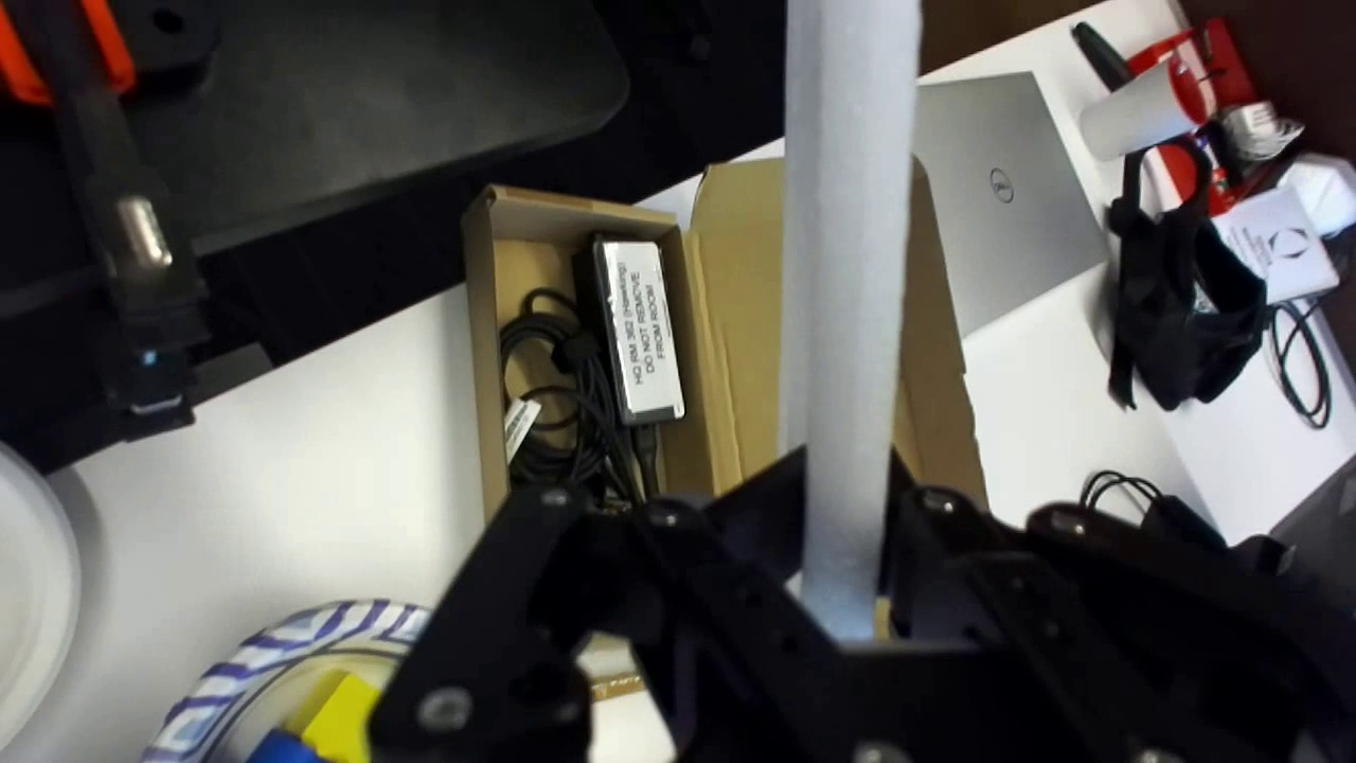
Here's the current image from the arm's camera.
The real-world length of the labelled brick at column 640, row 329 comes to approximately 10.7 cm.
Of the labelled brick at column 640, row 329 and the striped bowl at column 280, row 645, the camera is closer to the striped bowl.
